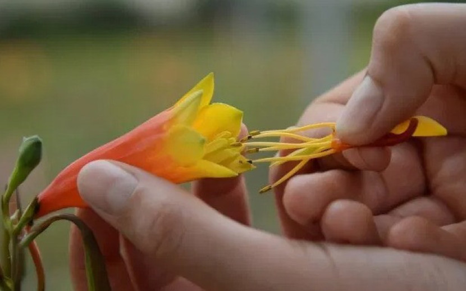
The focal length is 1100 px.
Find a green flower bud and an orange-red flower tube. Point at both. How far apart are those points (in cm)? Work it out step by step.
Green flower bud: at (25, 162), depth ≈ 28.8 cm
Orange-red flower tube: at (165, 148), depth ≈ 28.7 cm
Gap across the image ≈ 3.7 cm
Depth gap = 28.8 − 28.7 = 0.1 cm
Straight-line distance = √(gap across the image² + depth gap²) = √(3.7² + 0.1²) = 3.7 cm
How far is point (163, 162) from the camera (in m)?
0.289
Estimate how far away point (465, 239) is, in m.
0.324
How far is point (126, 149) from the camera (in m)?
0.293
